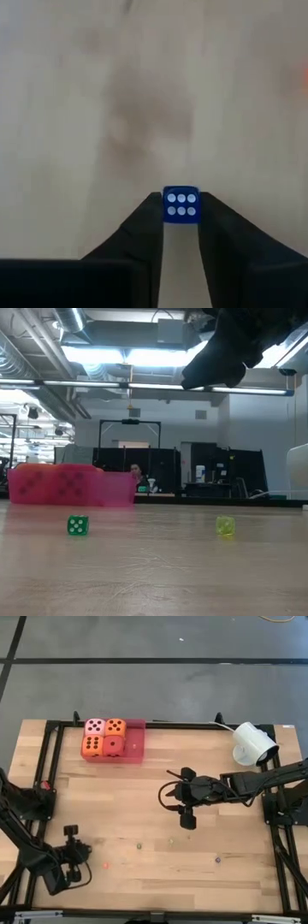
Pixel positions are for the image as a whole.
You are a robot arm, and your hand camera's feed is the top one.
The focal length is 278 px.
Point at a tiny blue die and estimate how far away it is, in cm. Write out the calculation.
Pixel: (180, 203)
Edges: (181, 186), (181, 223)
Size in the image = 223 − 186 = 37 px
Physical size ≈ 1.4 cm
Depth = focal length × physical size / size in the image = 278 × 1.4 / 37 = 10.5 cm
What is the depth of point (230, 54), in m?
0.14
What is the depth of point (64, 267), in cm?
3.6
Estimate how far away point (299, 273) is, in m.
0.04
